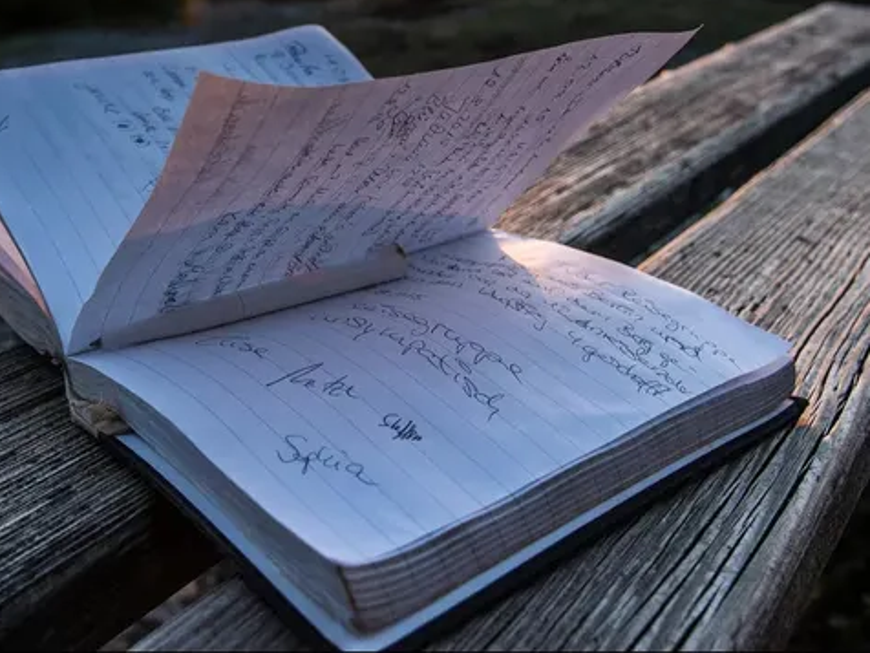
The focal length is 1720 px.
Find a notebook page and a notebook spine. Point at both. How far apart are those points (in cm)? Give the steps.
Notebook page: at (435, 386), depth ≈ 45.0 cm
Notebook spine: at (92, 412), depth ≈ 45.4 cm
Offset across the image ≈ 9.1 cm
Depth offset = 45.4 - 45.0 = 0.4 cm
Straight-line distance = sqrt(offset across the image^2 + depth offset^2) = sqrt(9.1^2 + 0.4^2) = 9.1 cm
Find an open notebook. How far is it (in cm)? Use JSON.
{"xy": [342, 306], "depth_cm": 50.3}
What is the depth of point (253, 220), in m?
0.477
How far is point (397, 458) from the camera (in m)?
0.419
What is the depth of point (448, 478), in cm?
41.1
